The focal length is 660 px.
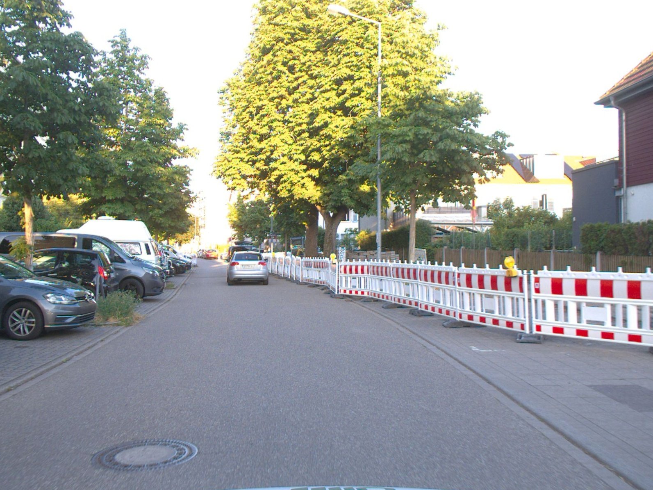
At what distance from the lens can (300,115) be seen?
34598mm

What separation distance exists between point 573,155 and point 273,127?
30.9 m

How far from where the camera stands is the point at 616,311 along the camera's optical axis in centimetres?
1374

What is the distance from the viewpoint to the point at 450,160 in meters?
20.2

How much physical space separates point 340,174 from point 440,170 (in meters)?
10.7

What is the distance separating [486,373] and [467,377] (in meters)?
0.34

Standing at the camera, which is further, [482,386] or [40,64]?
[40,64]

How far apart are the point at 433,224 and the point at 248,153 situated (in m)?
13.4

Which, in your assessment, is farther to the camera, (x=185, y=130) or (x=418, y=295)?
(x=185, y=130)

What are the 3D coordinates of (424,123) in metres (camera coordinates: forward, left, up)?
(19.75, -2.90, 3.44)

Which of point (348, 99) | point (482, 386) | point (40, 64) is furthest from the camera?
point (348, 99)

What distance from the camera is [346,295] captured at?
21.0 metres

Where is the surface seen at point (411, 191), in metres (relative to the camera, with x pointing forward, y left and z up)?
(21.48, -2.75, 1.65)

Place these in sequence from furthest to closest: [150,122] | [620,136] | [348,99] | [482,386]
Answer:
[348,99] > [150,122] > [620,136] > [482,386]

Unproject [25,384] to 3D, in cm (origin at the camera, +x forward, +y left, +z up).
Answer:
(749, 344, -152)

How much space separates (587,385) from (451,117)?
1386 cm

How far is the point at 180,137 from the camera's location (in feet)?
89.9

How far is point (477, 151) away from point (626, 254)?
5217 millimetres

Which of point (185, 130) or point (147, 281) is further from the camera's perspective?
point (185, 130)

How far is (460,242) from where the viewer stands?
3132cm

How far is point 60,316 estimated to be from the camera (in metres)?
11.0

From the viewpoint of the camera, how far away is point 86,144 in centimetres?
1603

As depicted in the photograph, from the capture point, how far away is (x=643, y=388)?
23.2 feet
